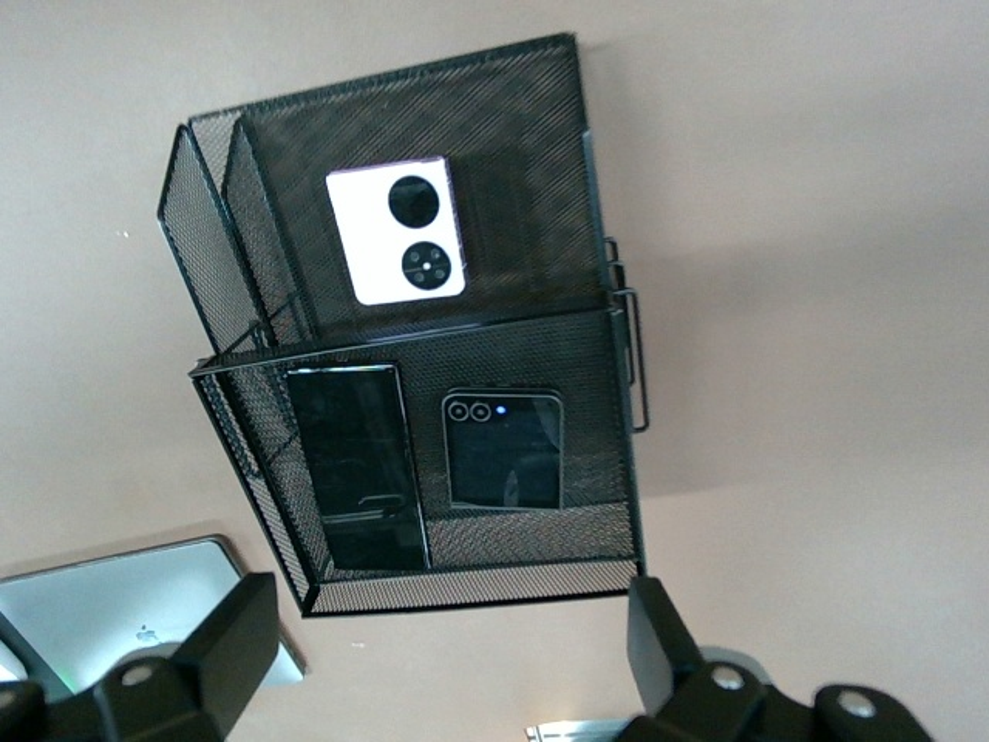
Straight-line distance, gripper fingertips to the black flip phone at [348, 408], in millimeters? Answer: About 229 mm.
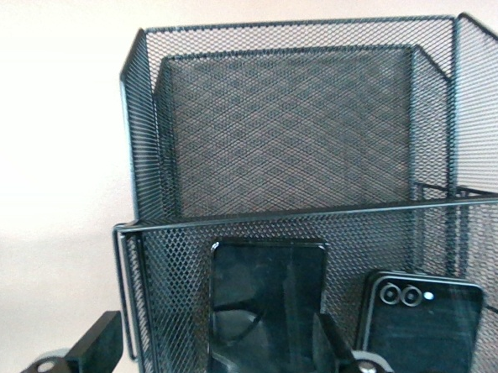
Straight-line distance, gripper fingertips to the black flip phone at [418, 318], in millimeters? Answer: About 128 mm.
